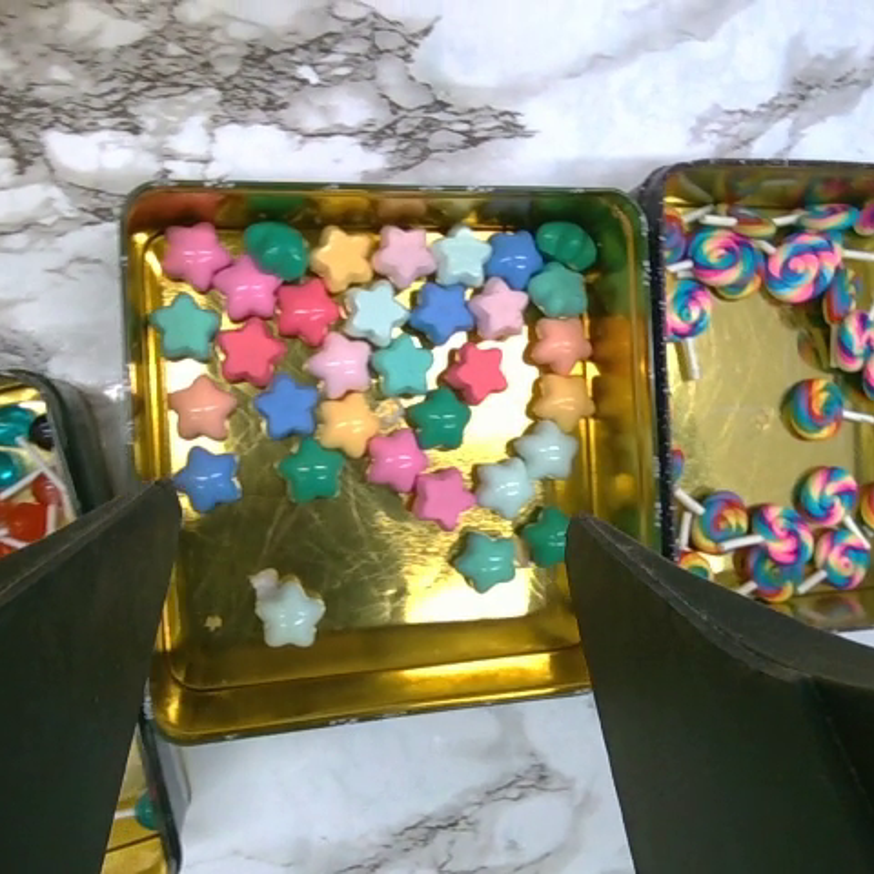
[INFO] forward distance from the gripper tips along the tool axis to the lollipop tin at 833,368: 0.144 metres
[INFO] L/R of the lollipop tin at 833,368 w.r.t. gripper: Right
